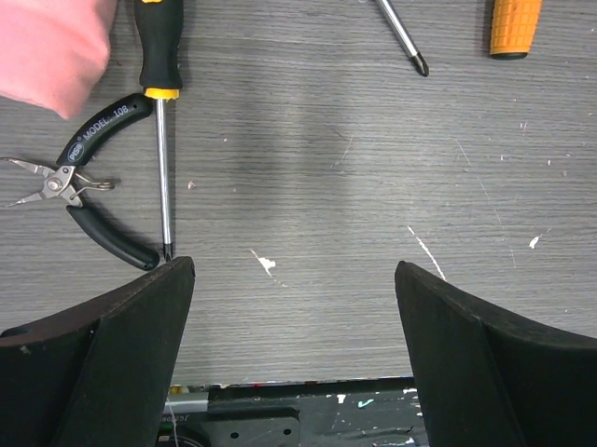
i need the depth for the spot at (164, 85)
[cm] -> approx. 17.9 cm
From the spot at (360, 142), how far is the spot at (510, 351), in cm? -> approx. 16.7 cm
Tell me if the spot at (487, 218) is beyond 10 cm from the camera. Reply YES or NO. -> YES
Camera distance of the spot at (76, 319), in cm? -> approx. 8.2 cm
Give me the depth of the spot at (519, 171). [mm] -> approx. 238 mm
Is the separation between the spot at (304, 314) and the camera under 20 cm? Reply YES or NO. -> NO
